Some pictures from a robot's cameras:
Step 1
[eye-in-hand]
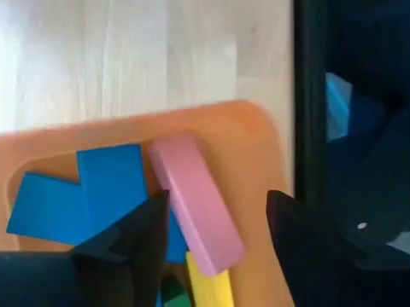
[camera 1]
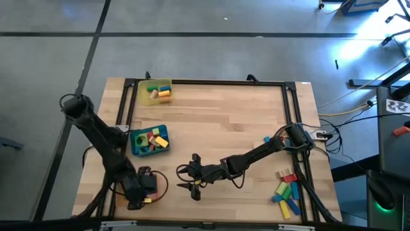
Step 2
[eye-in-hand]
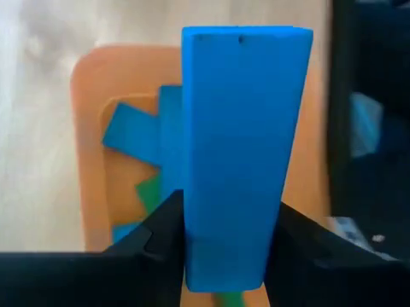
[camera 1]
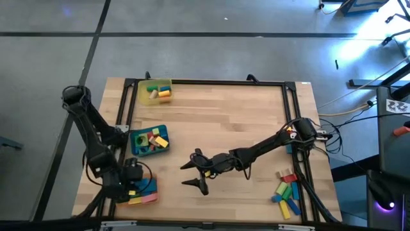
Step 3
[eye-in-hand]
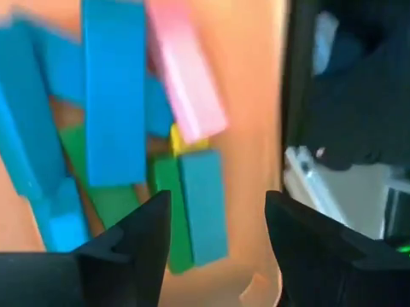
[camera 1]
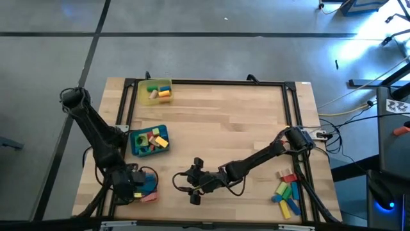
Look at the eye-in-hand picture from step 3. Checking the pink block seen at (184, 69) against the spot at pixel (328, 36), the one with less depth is the pink block seen at (184, 69).
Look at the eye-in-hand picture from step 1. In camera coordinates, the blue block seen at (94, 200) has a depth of 11.6 cm.
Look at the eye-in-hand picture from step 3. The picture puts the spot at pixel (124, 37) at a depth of 11.3 cm.
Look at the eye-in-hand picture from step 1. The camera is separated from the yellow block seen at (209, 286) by 14.3 cm.
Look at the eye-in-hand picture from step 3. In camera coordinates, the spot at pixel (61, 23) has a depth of 12.6 cm.
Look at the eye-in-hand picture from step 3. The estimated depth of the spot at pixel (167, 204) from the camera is 9.2 cm.
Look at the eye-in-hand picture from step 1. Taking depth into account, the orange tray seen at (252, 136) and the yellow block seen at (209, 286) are 9.2 cm apart.
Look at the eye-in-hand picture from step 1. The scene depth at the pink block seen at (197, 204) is 13.2 cm.
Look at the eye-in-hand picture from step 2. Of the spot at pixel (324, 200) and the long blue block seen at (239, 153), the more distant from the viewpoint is the spot at pixel (324, 200).
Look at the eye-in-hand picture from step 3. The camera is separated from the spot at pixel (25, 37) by 9.6 cm.
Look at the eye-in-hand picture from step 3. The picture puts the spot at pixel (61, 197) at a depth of 10.4 cm.
